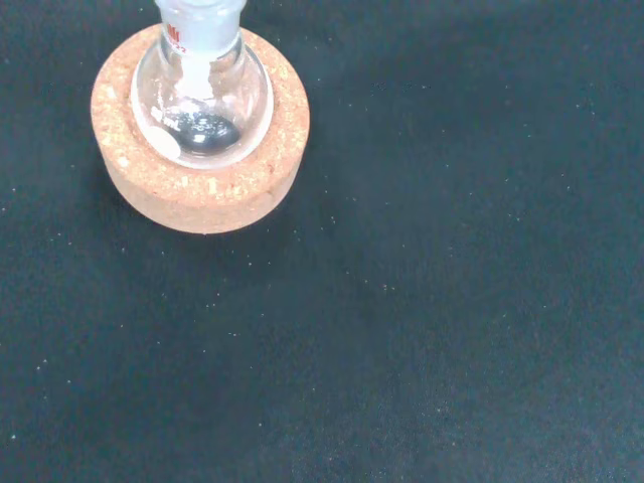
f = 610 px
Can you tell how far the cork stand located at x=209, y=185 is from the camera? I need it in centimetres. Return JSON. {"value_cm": 21.5}
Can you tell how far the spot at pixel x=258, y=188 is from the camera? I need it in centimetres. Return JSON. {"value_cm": 21.8}
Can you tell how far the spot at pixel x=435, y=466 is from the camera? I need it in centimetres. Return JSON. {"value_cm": 22.5}
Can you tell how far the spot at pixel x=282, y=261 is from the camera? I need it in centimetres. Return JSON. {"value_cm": 24.0}
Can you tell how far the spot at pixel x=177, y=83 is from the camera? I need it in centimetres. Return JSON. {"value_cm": 20.0}
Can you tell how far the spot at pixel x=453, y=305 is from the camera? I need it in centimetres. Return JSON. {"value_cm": 24.8}
